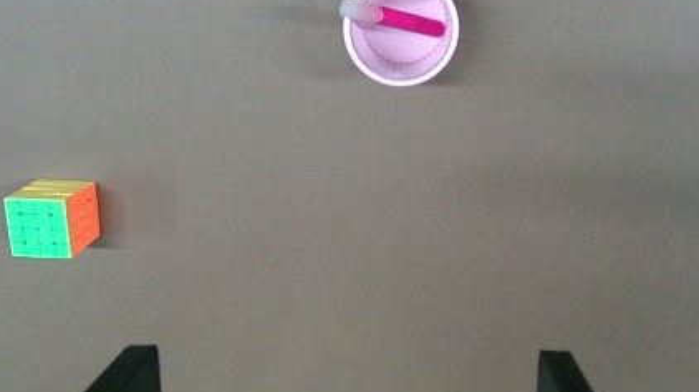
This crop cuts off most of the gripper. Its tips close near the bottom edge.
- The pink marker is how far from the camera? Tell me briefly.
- Roughly 19.7 inches.
